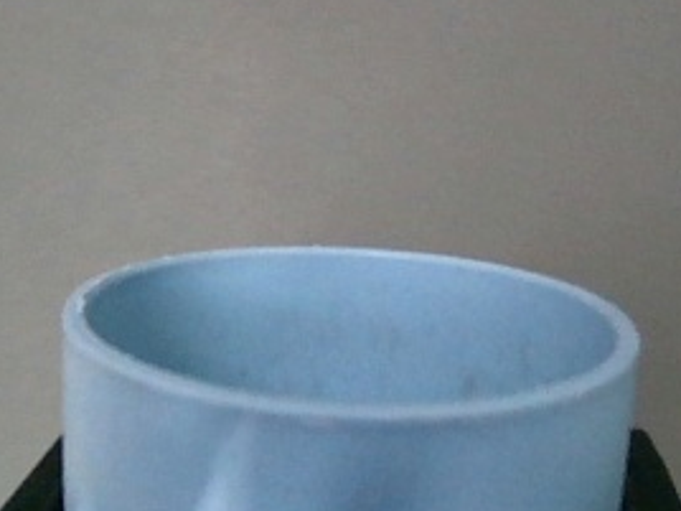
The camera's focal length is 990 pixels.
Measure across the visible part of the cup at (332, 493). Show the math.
Actual size ~ 7.0 cm
Edges: (67, 493), (618, 493)
Size in pixels = 618 - 67 = 551 px
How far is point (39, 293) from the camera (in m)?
0.490
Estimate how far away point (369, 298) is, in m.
0.177
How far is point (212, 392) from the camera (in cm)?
10.7
